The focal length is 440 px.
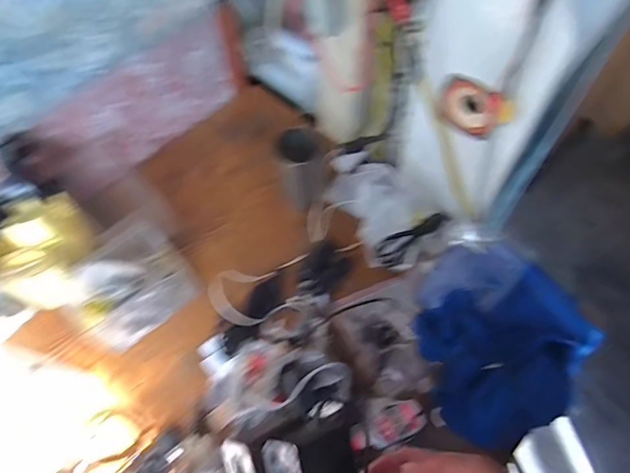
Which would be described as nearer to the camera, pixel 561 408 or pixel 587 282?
pixel 561 408

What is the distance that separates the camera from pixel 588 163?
1525 millimetres

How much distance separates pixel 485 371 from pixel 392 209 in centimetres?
26.1

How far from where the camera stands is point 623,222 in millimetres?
1365

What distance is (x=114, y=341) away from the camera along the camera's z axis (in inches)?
23.06

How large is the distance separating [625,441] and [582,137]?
98.1 cm

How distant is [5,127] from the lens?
1.844 ft

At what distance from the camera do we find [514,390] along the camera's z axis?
18.85 inches

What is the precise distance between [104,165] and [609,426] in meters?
1.375

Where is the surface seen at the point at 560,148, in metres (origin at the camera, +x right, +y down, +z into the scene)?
(0.846, -0.302, 1.476)

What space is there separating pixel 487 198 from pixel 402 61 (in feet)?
0.710

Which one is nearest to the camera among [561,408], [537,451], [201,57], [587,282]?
[561,408]

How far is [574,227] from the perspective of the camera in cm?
144.8

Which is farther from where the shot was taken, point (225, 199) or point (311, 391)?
point (225, 199)

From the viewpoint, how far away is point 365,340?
580 millimetres

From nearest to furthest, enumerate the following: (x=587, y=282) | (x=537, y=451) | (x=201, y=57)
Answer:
(x=201, y=57), (x=537, y=451), (x=587, y=282)

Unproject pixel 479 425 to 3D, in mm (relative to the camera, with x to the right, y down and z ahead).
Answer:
(198, 228, 504)

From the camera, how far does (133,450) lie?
54.0 centimetres

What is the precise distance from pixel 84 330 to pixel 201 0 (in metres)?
0.478

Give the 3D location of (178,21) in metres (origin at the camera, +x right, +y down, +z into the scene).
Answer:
(-0.190, -0.302, 0.659)

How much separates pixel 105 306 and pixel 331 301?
0.937ft

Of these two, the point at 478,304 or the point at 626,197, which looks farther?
the point at 626,197

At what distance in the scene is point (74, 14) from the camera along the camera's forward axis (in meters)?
0.557
